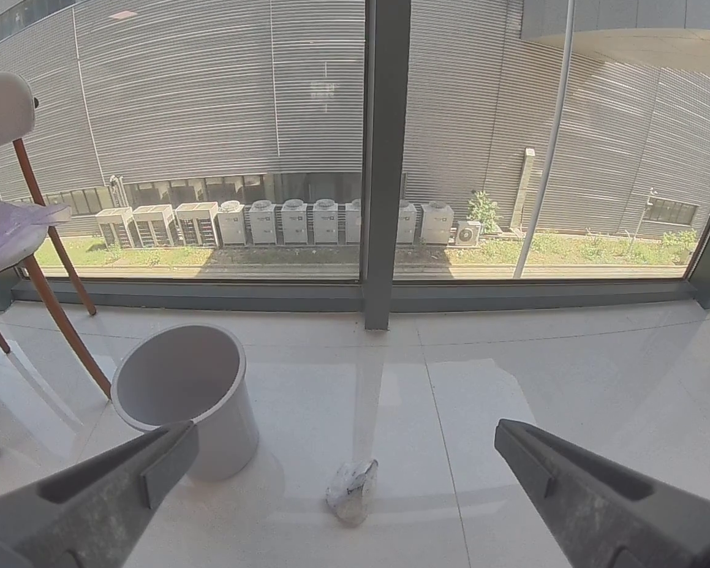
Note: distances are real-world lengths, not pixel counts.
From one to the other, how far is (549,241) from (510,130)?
394 mm

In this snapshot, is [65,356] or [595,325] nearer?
[65,356]

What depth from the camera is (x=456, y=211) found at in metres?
0.89

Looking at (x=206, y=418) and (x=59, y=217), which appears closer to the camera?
(x=206, y=418)

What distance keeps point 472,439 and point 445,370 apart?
0.633 feet

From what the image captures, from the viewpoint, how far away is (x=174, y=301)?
0.92 meters

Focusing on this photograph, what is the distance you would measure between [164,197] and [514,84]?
3.370 ft

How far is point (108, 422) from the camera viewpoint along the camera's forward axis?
0.59 meters

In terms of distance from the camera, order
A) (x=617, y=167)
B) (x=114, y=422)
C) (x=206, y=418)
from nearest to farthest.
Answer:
(x=206, y=418), (x=114, y=422), (x=617, y=167)

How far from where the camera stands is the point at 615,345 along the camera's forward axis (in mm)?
815

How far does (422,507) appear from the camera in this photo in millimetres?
504

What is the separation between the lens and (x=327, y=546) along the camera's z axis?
44.5 cm

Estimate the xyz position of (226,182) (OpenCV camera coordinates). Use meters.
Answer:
(-0.356, -0.279, 0.821)

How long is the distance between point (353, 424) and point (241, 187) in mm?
672

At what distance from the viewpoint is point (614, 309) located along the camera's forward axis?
3.132ft

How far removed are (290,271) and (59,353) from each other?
2.537 feet

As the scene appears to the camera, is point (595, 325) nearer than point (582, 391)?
No

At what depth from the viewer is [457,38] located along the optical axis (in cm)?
62.7

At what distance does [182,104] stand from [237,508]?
3.039 feet

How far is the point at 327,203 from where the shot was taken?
0.86 metres

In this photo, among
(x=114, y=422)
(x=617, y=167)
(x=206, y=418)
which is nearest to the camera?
(x=206, y=418)

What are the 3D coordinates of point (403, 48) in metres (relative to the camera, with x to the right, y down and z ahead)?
(0.092, -0.437, 0.503)

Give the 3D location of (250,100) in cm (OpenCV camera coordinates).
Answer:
(-26.1, -45.4, 69.9)
